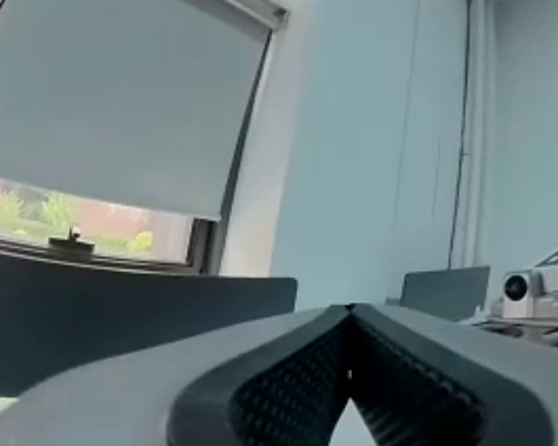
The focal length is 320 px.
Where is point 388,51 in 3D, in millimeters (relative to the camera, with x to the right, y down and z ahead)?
(364, -594, 946)

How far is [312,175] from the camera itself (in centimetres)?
82.0

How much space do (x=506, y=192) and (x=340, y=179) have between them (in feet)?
3.70

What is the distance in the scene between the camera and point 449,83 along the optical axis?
124.1cm

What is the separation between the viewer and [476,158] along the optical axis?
1335 millimetres

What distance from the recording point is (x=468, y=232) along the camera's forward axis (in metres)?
1.36

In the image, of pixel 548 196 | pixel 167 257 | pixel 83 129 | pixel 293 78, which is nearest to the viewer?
pixel 83 129

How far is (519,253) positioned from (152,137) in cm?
165.9

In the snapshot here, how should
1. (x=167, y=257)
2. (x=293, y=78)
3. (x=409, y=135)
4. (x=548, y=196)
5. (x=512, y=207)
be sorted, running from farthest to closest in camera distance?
(x=512, y=207), (x=548, y=196), (x=409, y=135), (x=167, y=257), (x=293, y=78)

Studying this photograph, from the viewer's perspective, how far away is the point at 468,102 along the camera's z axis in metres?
1.35

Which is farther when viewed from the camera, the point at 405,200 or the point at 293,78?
the point at 405,200

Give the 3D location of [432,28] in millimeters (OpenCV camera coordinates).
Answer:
(654, -854, 1111)

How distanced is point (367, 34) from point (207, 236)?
2.652 ft

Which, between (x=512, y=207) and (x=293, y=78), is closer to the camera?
(x=293, y=78)

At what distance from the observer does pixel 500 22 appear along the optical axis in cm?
137.8

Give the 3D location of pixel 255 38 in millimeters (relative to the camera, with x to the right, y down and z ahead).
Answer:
(-92, -551, 875)

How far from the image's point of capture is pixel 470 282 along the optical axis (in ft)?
4.07

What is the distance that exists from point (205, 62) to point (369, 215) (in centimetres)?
67.0

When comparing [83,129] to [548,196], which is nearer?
[83,129]

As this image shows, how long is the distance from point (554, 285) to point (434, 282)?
999 mm

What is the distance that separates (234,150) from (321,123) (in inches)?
10.48

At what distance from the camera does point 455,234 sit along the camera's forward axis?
1.38 metres

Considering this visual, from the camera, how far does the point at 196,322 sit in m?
0.61
